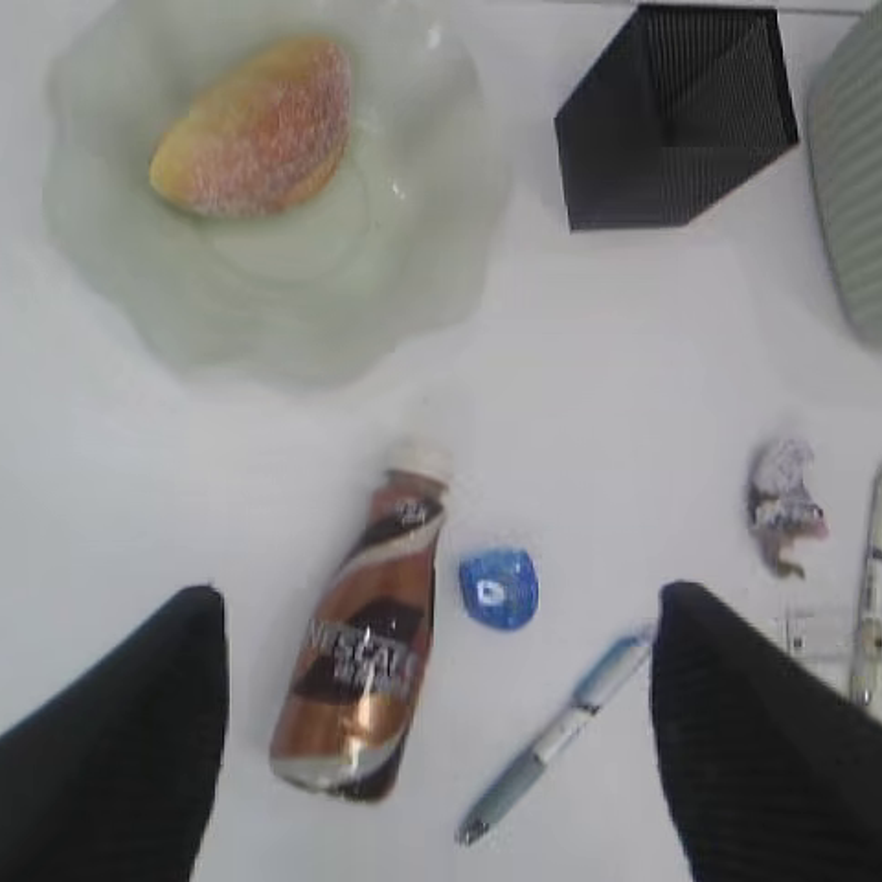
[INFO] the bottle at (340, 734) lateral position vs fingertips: 3.9 cm to the left
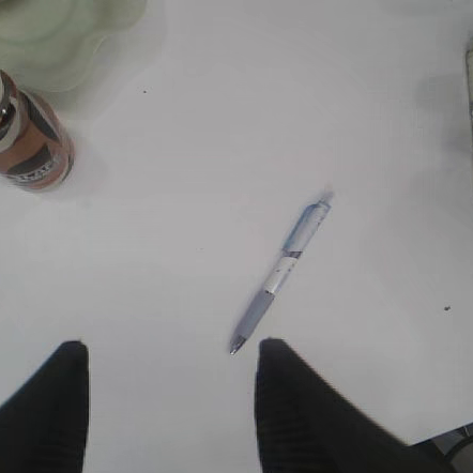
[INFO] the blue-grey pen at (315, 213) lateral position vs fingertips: 11.5 cm to the right
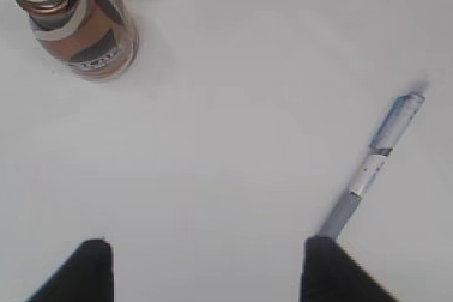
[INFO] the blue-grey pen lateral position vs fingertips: 14.2 cm to the right
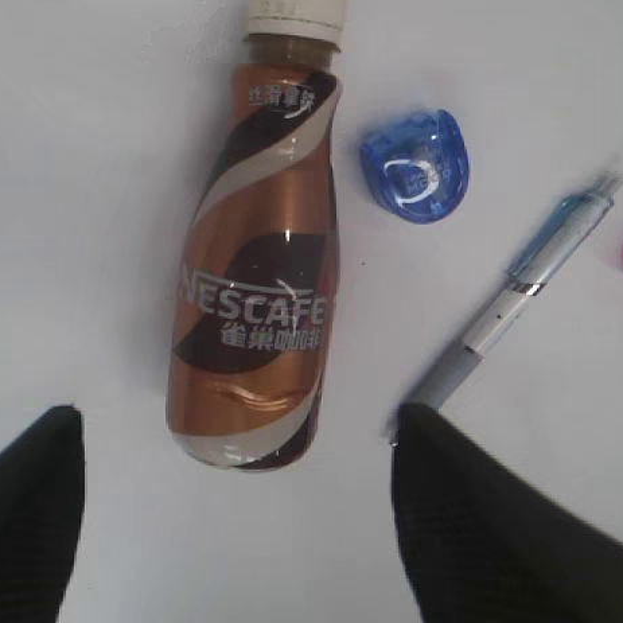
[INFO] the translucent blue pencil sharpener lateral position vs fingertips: 6.5 cm to the right
